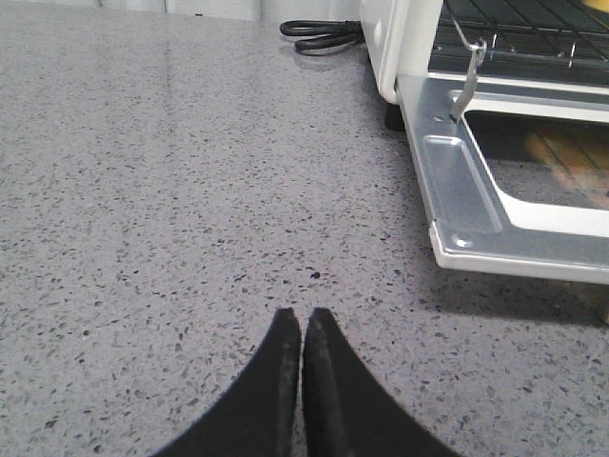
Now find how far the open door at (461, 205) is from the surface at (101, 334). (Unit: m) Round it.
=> Approximately 0.14 m.
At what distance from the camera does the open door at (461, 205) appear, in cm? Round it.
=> Its depth is about 18 cm.
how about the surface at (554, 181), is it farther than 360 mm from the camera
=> no
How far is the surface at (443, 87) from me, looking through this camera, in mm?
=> Maybe 280 mm.
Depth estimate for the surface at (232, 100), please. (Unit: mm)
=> The camera is 348 mm from the surface at (232, 100).
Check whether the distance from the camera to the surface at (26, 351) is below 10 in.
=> yes
